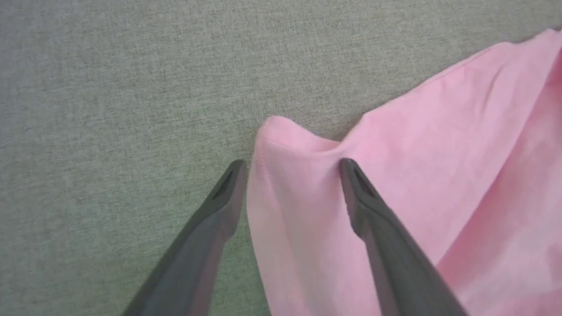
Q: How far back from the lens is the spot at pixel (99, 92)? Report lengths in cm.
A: 11.5
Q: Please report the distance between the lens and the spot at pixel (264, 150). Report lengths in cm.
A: 10.8
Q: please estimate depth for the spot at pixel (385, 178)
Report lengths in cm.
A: 11.5
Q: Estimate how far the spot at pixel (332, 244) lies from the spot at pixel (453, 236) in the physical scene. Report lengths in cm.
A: 6.4
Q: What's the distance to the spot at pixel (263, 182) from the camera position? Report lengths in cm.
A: 11.2
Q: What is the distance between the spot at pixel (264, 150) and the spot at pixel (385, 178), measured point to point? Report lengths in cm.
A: 6.0
